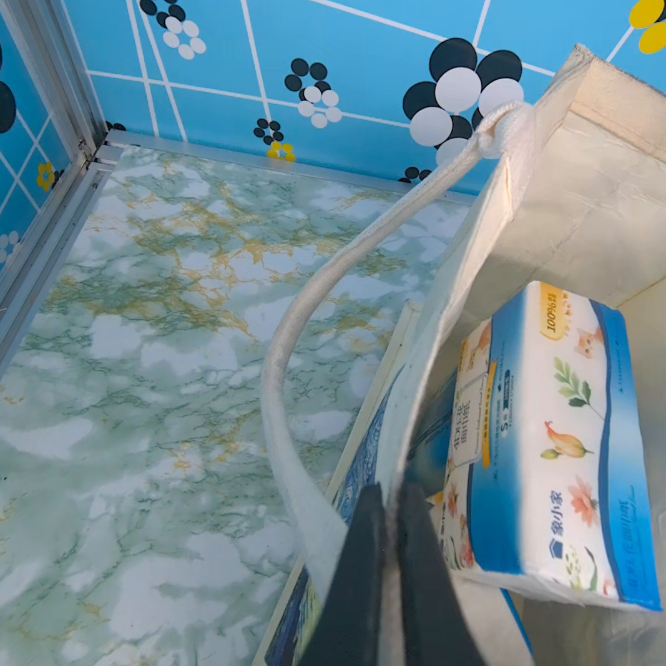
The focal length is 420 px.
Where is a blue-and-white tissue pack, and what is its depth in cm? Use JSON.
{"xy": [547, 532], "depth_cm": 17.3}
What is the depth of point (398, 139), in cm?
56.9
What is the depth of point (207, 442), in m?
0.357
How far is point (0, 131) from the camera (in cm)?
41.4
